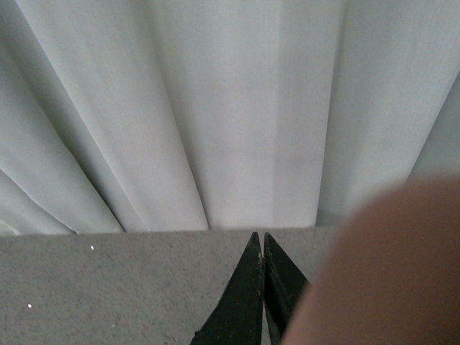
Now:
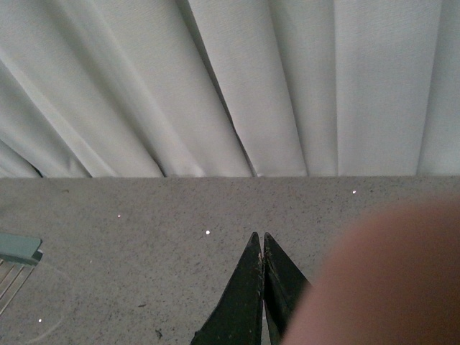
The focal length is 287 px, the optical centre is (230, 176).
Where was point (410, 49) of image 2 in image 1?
[153, 145]
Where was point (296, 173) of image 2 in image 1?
[110, 230]
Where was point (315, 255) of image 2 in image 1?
[110, 315]
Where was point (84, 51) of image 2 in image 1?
out of view
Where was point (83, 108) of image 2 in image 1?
out of view
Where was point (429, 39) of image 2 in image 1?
[167, 138]
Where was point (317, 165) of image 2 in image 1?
[128, 222]
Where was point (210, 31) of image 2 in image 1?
out of view
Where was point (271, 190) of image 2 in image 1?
[85, 248]
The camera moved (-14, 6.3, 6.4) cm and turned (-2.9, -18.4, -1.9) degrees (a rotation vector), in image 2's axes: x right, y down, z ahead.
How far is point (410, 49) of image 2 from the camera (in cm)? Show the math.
In image 1: (153, 145)
Lens distortion: small
With the camera's turn undone = (153, 145) rotated by (2.9, 18.4, 1.9) degrees = (248, 130)
Disparity in x = 248 - 410 = -162 px
Pixels from centre = 248 - 230 = 18 px
Depth = (focal length * move right - pixels from centre * move ahead) / disparity = (287 * (-14) - 18 * 6.4) / (-162) = (-4018 - 115.2) / (-162) = -4133.2 / (-162) = 25.5 cm
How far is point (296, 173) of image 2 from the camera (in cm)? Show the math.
In image 1: (110, 230)
Lens distortion: small
With the camera's turn undone = (110, 230) rotated by (2.9, 18.4, 1.9) degrees = (208, 209)
Disparity in x = 208 - 296 = -88 px
Pixels from centre = 208 - 230 = -22 px
Depth = (focal length * move right - pixels from centre * move ahead) / disparity = (287 * (-14) - (-22) * 6.4) / (-88) = (-4018 - (-140.8)) / (-88) = -3877.2 / (-88) = 44.1 cm
